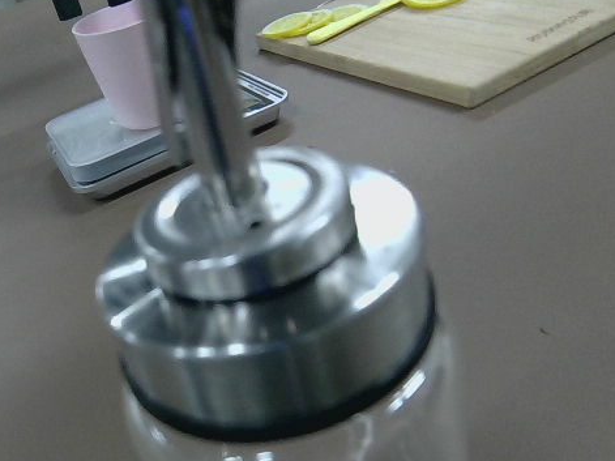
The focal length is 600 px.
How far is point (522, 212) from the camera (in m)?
0.345
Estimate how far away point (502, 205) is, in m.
0.355
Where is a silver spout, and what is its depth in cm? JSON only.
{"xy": [189, 17], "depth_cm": 17.1}
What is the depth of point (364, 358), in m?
0.213
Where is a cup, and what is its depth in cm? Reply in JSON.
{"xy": [111, 39], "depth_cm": 43.5}
